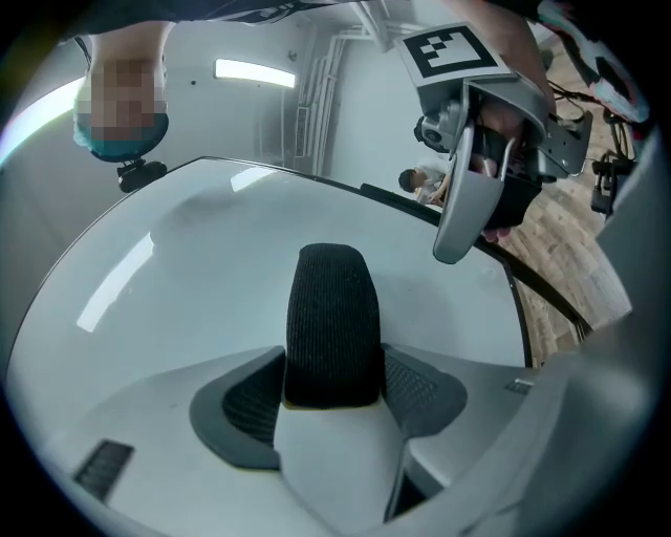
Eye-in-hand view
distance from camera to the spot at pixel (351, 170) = 3.070 m
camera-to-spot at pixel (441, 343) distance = 0.119 m
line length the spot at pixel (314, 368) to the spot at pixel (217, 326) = 0.082 m
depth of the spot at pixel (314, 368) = 0.086 m
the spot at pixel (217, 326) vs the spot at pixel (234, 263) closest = The spot at pixel (217, 326)
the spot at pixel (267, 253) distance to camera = 0.156 m
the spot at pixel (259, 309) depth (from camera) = 0.118 m
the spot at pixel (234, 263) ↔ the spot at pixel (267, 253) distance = 0.035 m
